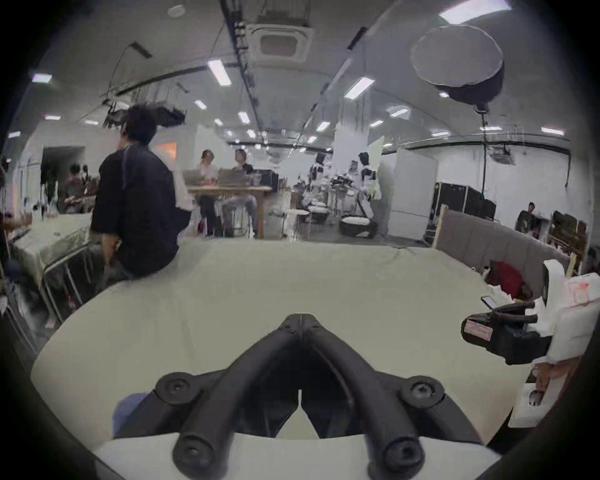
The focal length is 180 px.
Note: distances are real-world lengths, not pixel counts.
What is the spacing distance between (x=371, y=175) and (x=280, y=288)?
2.783 metres

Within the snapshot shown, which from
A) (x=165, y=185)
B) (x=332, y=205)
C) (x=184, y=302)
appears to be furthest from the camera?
(x=332, y=205)

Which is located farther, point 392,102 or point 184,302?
point 392,102

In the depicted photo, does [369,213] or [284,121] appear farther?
[284,121]

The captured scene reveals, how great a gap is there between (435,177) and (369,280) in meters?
3.459

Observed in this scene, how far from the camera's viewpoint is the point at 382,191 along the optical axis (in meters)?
3.373

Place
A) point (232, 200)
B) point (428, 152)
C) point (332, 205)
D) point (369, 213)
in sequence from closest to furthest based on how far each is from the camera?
point (232, 200) → point (369, 213) → point (332, 205) → point (428, 152)

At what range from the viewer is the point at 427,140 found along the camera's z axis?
5.709 m

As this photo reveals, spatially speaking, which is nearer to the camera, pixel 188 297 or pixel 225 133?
pixel 188 297

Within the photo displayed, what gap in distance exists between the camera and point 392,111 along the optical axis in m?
5.197

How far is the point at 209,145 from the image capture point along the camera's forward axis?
19.336 feet

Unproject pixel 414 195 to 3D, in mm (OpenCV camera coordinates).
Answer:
(2185, -857, 2884)

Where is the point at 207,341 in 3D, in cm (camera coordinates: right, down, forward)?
(-21.1, 22.9, 32.4)

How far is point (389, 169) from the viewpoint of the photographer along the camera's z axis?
3.069 metres

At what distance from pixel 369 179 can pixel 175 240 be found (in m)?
2.941

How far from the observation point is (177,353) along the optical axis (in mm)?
268

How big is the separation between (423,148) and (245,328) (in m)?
9.479

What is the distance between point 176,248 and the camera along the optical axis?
0.718m

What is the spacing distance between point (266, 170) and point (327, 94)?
4.068m

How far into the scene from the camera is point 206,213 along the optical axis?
2249 millimetres

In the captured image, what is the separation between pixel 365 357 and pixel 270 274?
0.439 meters

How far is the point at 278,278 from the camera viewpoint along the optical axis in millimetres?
635

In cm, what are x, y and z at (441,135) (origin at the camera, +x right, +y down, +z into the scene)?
(615.4, -458.7, 521.4)
